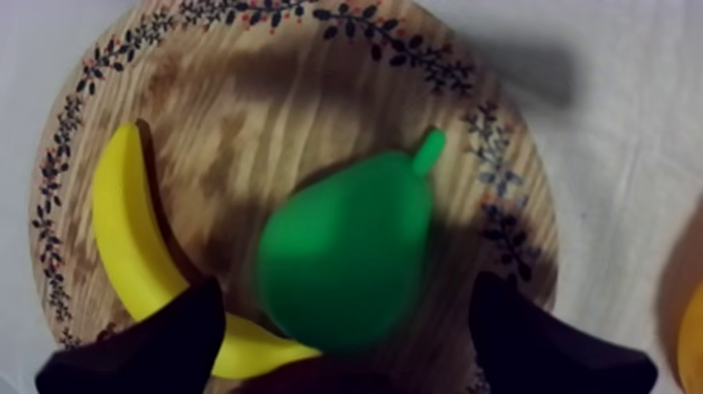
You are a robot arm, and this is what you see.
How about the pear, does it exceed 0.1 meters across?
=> No
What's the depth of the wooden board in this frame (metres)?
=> 0.181
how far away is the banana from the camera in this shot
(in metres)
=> 0.163
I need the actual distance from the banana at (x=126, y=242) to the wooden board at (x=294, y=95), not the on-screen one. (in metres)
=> 0.104
